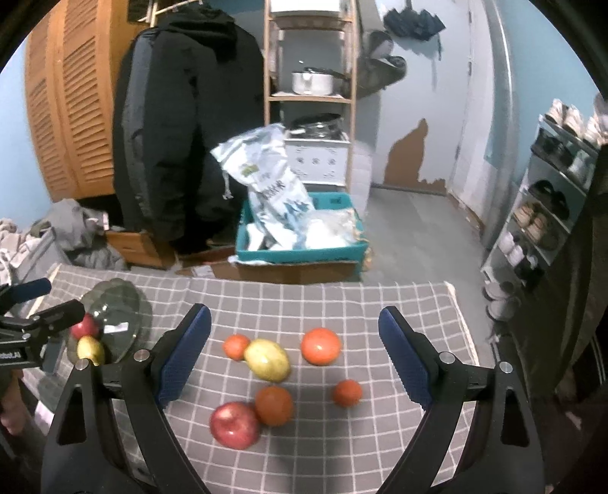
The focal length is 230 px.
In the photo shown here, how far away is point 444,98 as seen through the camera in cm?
113.1

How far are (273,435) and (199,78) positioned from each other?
827 mm

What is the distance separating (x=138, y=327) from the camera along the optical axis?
397mm

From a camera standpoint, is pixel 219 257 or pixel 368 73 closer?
pixel 368 73

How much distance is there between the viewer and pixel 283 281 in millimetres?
665

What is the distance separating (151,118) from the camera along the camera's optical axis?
0.486 m

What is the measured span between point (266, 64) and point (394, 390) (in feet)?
3.022

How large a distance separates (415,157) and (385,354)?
5.109ft

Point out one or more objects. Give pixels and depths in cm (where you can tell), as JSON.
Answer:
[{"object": "glass plate", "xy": [118, 304]}, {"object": "yellow fruit", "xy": [90, 350]}, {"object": "red apple", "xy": [84, 327]}, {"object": "yellow-green apple", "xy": [267, 359], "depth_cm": 31.6}]

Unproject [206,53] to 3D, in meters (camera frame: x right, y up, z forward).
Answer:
(-0.260, 0.572, 0.482)

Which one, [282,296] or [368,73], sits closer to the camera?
[282,296]

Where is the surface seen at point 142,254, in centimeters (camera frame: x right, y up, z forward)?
(-70.7, -3.7, 93.0)

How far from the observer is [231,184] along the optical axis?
666 mm

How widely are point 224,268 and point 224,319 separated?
435 millimetres

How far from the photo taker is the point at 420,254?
1.099 metres

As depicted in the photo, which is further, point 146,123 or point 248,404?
point 146,123

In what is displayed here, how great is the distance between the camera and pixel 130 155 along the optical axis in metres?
0.547

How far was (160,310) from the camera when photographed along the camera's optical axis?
0.426 m
